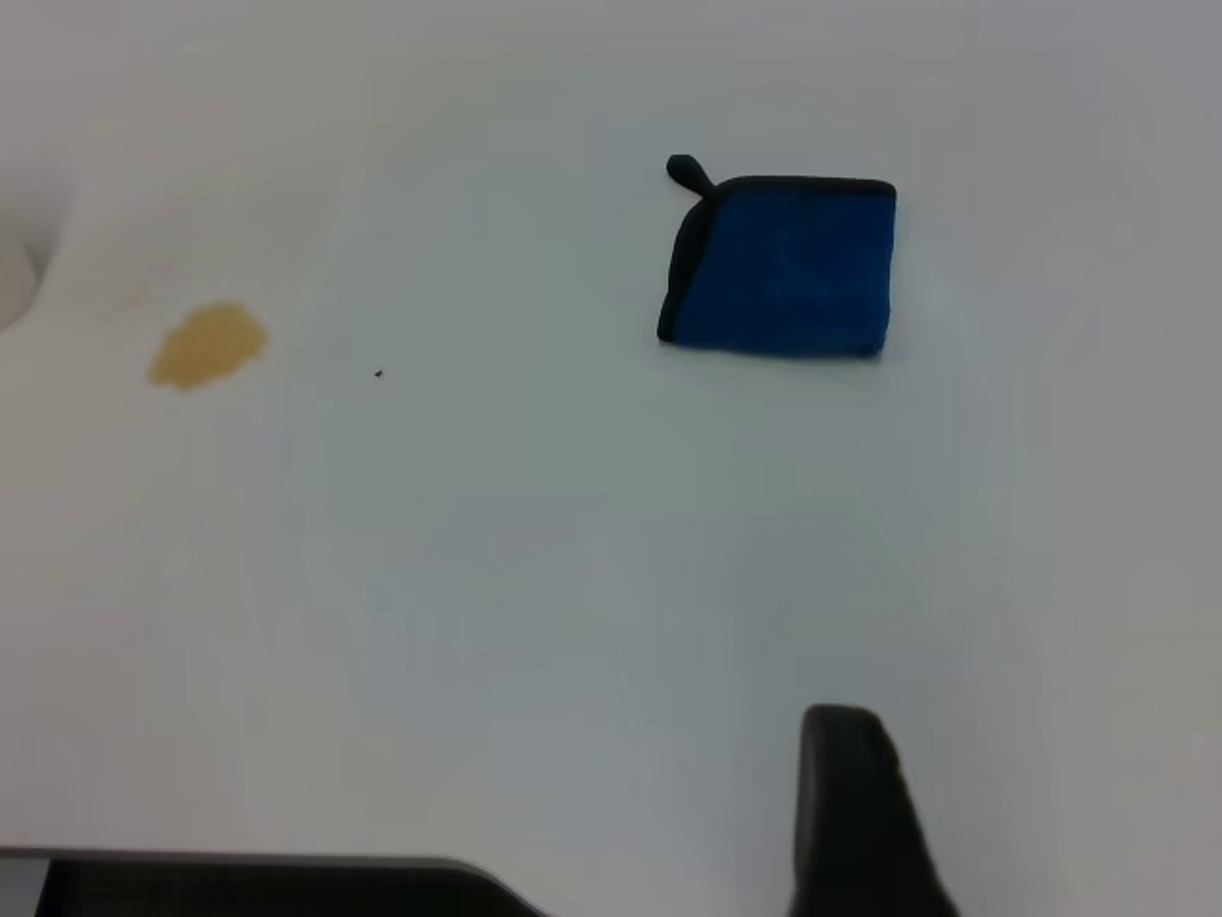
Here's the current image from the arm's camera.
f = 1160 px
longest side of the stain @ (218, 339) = 0.061 m
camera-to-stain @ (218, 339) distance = 0.618 m
